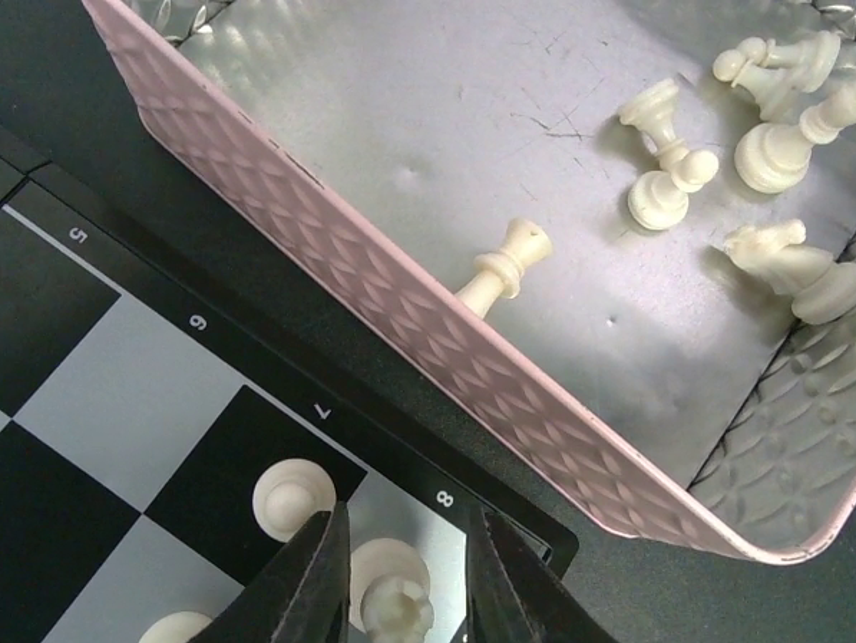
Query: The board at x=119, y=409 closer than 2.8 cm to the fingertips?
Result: no
